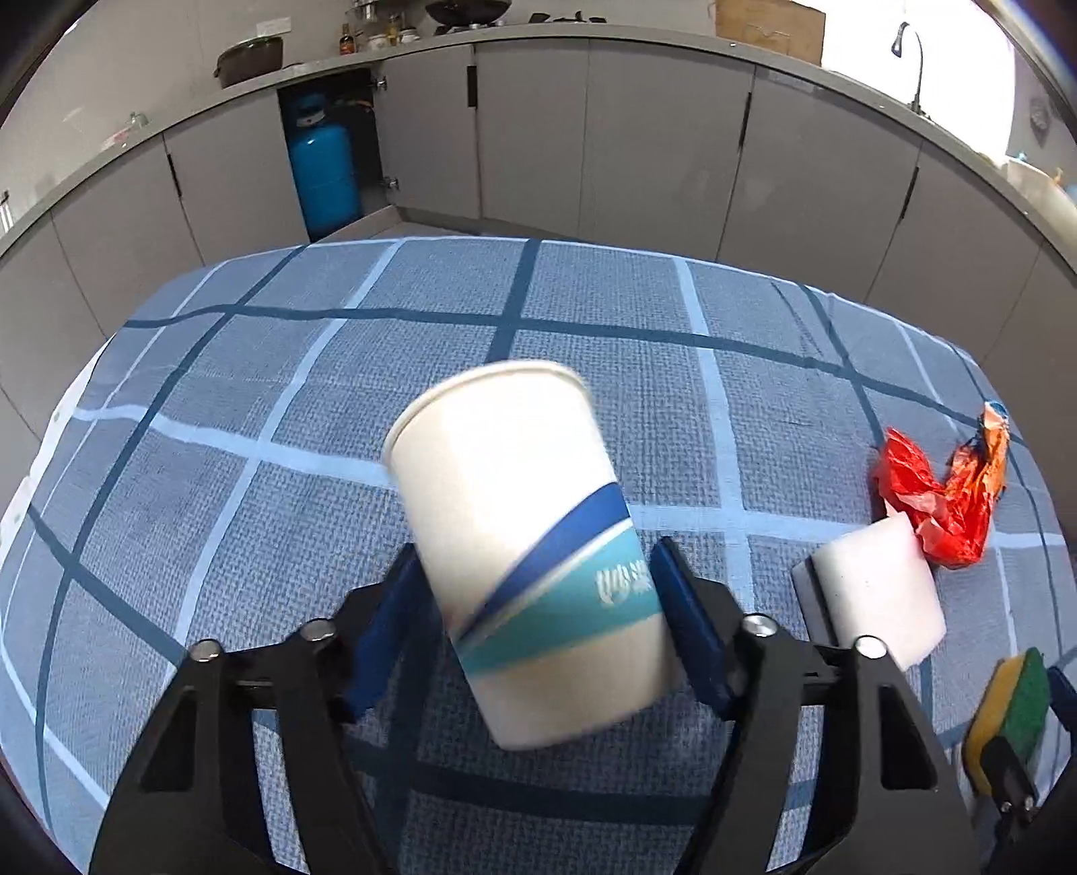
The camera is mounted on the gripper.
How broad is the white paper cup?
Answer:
2.0 inches.
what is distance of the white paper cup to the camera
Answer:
3.6 inches.
